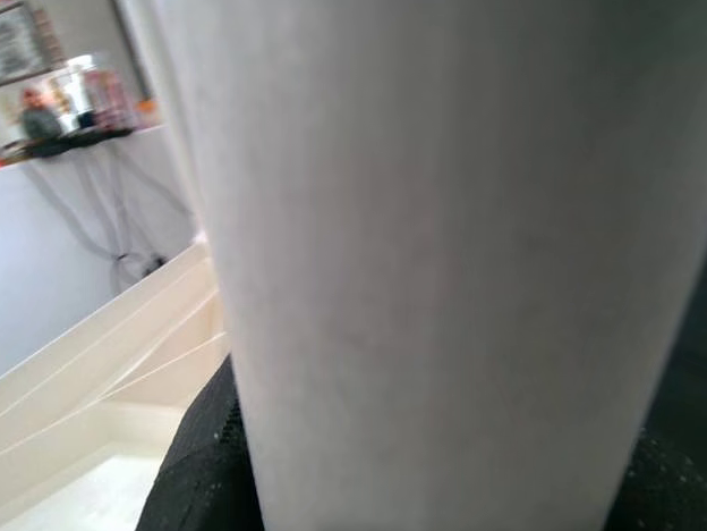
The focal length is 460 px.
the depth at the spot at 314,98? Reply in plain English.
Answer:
The z-distance from the camera to the spot at 314,98 is 5.4 cm.
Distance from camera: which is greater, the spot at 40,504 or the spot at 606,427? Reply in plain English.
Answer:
Between the spot at 40,504 and the spot at 606,427, the greater distance from the camera belongs to the spot at 40,504.
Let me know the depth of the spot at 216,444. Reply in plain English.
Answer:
The camera's distance to the spot at 216,444 comes out to 6.8 cm.
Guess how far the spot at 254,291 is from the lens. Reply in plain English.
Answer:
Looking through the camera, the spot at 254,291 is about 6.2 cm away.
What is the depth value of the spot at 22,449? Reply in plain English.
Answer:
The distance between the lens and the spot at 22,449 is 29.2 cm.
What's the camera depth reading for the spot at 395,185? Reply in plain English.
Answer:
The camera's distance to the spot at 395,185 comes out to 5.4 cm.
